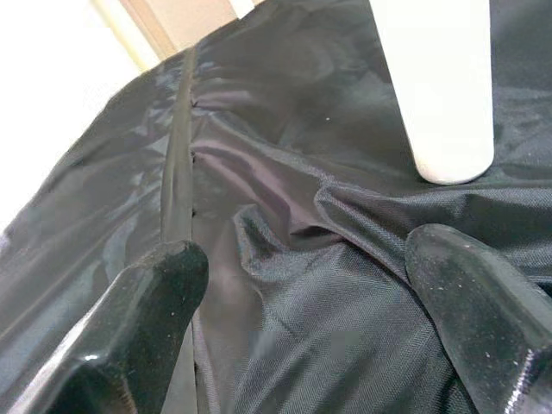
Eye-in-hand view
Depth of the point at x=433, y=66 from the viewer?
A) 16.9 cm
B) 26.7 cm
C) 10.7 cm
C
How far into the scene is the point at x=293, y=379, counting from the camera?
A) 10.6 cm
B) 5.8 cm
A
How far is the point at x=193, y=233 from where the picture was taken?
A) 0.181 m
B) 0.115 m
A
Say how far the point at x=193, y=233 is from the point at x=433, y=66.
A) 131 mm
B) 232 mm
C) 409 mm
A
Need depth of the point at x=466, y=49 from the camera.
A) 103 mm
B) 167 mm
A
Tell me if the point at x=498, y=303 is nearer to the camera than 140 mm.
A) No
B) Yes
B
